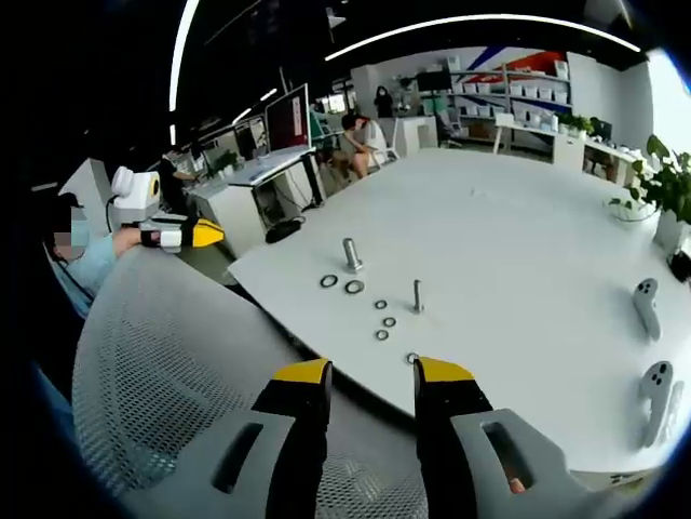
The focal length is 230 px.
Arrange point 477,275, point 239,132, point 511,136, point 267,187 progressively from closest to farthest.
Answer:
point 477,275, point 267,187, point 511,136, point 239,132

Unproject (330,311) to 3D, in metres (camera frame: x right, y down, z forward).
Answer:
(-0.051, 0.087, 0.368)

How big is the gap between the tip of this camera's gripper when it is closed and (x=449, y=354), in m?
0.182

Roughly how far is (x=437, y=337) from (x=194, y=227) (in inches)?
14.55

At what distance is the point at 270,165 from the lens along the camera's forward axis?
702 millimetres

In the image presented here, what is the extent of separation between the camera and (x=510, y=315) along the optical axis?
0.279 m

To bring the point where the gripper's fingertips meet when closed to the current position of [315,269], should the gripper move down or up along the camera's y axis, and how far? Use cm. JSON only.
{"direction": "up", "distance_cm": 3.3}

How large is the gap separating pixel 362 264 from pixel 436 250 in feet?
0.489

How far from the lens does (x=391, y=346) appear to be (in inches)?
11.54

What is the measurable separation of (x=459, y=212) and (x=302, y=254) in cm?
39.7

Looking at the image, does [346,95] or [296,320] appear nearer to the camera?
[296,320]

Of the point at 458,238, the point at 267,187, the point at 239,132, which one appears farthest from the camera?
the point at 239,132

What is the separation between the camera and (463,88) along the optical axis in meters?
3.206

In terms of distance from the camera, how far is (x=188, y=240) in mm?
250

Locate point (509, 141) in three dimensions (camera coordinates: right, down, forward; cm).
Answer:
(268.2, -214.5, 312.9)

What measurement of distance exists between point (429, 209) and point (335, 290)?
336 mm

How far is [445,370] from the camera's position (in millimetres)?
88

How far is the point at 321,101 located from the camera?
368.8cm

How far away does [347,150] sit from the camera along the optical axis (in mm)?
2252

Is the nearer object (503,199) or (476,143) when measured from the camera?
(503,199)

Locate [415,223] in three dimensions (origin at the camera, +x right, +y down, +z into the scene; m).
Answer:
(0.126, -0.084, 0.529)

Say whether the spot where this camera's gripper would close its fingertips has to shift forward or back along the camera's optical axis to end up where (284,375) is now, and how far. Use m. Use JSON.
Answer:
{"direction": "back", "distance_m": 0.042}

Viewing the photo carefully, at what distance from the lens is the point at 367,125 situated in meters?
2.056

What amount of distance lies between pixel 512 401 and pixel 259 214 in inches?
85.81

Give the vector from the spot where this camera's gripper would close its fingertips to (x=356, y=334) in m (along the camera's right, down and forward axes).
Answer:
(-0.019, 0.055, 0.194)

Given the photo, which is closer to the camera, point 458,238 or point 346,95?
point 458,238

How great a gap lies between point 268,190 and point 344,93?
10.123ft
